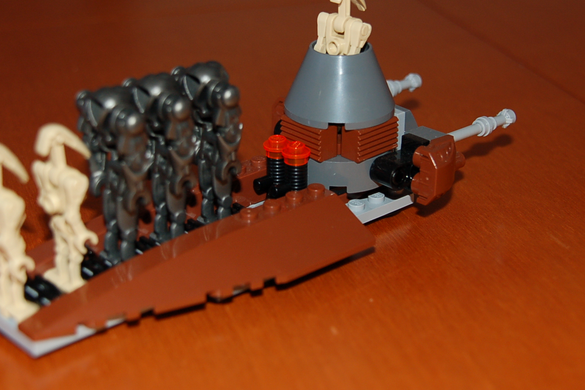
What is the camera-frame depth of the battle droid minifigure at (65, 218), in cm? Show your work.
Edge pixels: (56, 123), (73, 291)
Physical span parallel to the image plane ≈ 4.1 cm
Apparent span = √((73 − 56)² + (291 − 123)²) = 169 px
Focal length ≈ 1270 px
Depth = focal length × physical span / apparent span = 1270 × 4.1 / 169 = 30.8 cm
